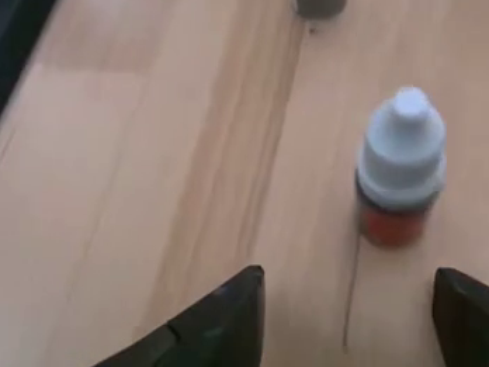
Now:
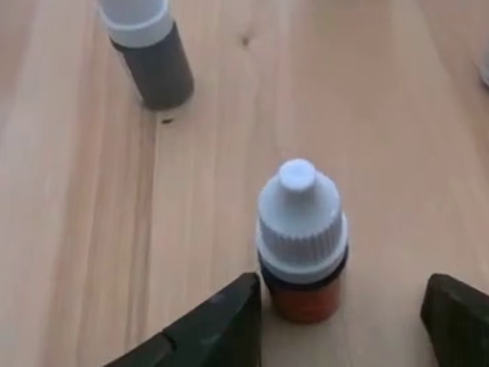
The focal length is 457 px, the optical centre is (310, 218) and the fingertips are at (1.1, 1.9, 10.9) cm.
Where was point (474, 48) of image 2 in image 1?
out of view
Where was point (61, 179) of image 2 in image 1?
[213, 67]
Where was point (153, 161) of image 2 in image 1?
[295, 67]
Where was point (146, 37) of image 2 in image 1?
out of view
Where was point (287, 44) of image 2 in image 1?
out of view
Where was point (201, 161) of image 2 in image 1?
[338, 74]
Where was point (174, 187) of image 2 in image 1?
[310, 95]
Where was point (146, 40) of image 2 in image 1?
out of view
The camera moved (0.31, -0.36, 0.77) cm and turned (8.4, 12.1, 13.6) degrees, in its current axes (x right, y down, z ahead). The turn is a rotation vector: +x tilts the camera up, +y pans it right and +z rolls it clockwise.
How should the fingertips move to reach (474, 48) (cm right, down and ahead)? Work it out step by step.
In image 1: out of view, so can't triangulate
Depth by eye ≈ 15.0 cm
Right of the camera = (x − centre x) × depth ÷ focal length = (474 − 310) × 15.0 ÷ 457 = 5.4 cm
Down from the camera = (y − centre y) × depth ÷ focal length = (48 − 218) × 15.0 ÷ 457 = -5.6 cm
Offset = (right, down, depth) − fingertips = (5.4, -5.6, 15.0) − (1.1, 1.9, 10.9) = (4.3, -7.5, 4.1) cm
Would closing now pinch that exact spot? no
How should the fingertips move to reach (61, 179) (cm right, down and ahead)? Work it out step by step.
In image 1: (213, 67)
Lens distortion: small, but the point shifts too little to triangulate reliably
Depth by eye ≈ 12.6 cm
Right of the camera = (x − centre x) × depth ÷ focal length = (61 − 310) × 12.6 ÷ 457 = -6.9 cm
Down from the camera = (y − centre y) × depth ÷ focal length = (179 − 218) × 12.6 ÷ 457 = -1.1 cm
Offset = (right, down, depth) − fingertips = (-6.9, -1.1, 12.6) − (1.1, 1.9, 10.9) = (-8.0, -3.0, 1.7) cm
Would closing now pinch that exact spot? no
